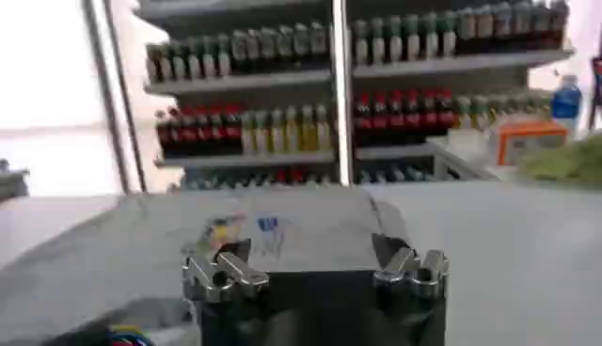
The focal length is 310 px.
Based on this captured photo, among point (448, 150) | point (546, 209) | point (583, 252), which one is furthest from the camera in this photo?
point (448, 150)

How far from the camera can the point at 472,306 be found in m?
0.272

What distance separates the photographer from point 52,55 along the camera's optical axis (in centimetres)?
178.2

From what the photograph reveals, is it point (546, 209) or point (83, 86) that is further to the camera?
point (83, 86)

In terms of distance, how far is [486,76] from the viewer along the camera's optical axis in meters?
1.257

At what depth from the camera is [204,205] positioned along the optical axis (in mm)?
467

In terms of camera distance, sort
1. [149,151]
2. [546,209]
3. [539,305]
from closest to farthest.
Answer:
1. [539,305]
2. [546,209]
3. [149,151]

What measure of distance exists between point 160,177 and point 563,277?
5.336 ft

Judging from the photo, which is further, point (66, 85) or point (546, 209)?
point (66, 85)

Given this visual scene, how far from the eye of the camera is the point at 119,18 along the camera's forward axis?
1379 mm

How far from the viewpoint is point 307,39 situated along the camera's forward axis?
1.182 metres

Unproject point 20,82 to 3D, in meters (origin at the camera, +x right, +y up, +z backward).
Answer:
(-1.684, 0.573, -1.828)

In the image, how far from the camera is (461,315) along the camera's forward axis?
0.862 feet

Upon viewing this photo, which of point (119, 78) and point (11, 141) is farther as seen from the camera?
point (11, 141)

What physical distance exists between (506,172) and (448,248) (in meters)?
0.289

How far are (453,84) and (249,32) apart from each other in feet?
2.852

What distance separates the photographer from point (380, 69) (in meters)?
1.170

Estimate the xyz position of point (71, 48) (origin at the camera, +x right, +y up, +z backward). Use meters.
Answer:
(-1.338, 0.748, -1.765)

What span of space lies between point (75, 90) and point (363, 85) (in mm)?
1705

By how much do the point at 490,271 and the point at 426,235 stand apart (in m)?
0.078

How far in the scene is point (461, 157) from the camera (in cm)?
76.2

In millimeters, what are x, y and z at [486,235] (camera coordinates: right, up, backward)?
(217, -67, -368)

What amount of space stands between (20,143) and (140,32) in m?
1.233
